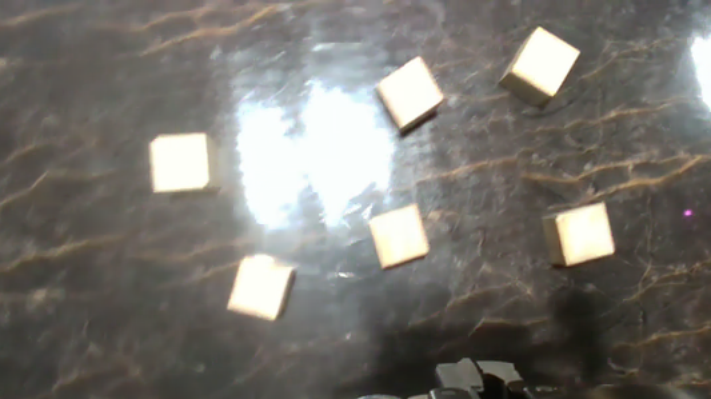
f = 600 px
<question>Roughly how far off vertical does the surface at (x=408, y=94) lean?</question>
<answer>88°</answer>
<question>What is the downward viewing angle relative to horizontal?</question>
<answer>86°</answer>
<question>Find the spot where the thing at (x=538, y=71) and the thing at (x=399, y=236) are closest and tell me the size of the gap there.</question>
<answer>9.5 cm</answer>
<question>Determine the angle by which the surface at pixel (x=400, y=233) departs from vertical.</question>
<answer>86°</answer>
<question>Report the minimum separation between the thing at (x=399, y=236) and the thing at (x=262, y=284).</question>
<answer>5.1 cm</answer>
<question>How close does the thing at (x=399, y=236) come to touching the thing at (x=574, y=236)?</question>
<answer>7.6 cm</answer>
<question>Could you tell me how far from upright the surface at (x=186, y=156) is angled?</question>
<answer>89°</answer>
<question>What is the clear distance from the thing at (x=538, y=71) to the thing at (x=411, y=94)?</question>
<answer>4.0 cm</answer>
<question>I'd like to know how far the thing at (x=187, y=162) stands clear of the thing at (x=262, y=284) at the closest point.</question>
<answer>4.8 cm</answer>
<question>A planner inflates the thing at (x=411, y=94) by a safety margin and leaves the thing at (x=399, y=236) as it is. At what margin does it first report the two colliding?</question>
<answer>4.5 cm</answer>
